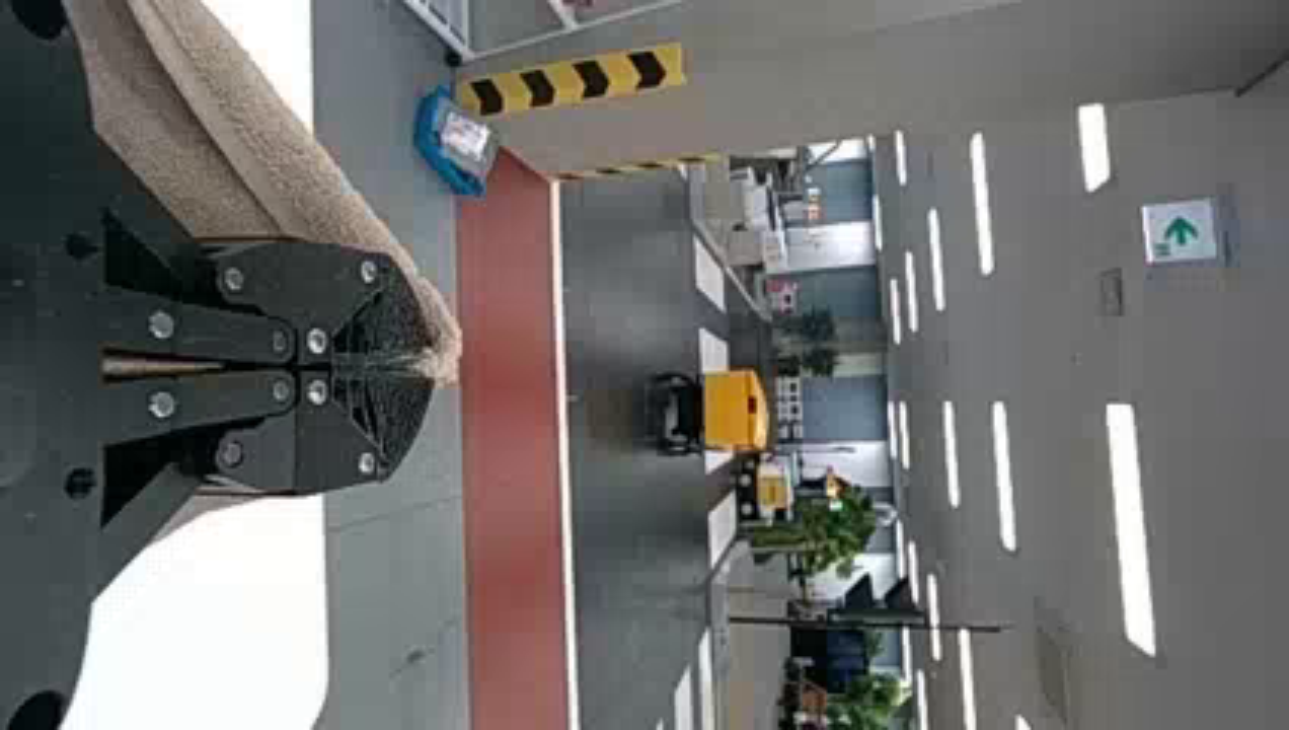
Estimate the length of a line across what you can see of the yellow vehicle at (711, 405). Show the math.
Physical size ≈ 51.2 cm
Edges: (711, 375), (711, 448)
Size in the image = 448 - 375 = 73 px
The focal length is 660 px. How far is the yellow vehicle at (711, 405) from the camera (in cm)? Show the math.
Depth = focal length × physical size / size in the image = 660 × 51.2 / 73 = 462.9 cm
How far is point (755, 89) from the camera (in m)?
2.211
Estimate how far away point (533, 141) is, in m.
2.544
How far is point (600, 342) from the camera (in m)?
3.680
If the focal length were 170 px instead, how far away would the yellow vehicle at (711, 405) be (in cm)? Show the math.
Depth = focal length × physical size / size in the image = 170 × 51.2 / 73 = 119.2 cm
